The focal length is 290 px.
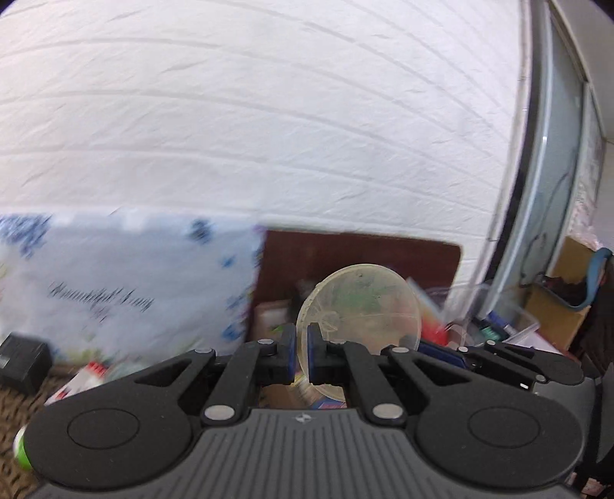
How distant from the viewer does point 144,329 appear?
385 millimetres

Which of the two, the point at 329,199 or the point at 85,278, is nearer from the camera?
the point at 85,278

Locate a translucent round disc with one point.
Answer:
(361,303)

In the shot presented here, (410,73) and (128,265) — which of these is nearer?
(128,265)

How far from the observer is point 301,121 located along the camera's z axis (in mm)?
385

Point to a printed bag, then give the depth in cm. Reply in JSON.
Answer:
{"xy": [127, 284], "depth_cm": 34.6}

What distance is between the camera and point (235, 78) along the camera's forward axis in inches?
12.56

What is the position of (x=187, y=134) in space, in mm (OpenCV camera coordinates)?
(-152, -166, 327)

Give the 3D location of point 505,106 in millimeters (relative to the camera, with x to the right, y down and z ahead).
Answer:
(568, -431, 562)

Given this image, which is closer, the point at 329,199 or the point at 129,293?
the point at 129,293

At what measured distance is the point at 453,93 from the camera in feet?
1.554

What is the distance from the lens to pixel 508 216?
0.747 meters

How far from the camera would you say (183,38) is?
26.2 centimetres

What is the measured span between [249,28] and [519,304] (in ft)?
4.816

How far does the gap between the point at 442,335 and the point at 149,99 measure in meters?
0.521

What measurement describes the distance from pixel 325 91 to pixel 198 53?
19.7 cm

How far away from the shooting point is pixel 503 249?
80.4 cm

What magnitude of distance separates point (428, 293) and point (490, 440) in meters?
0.590

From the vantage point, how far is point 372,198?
1.634ft
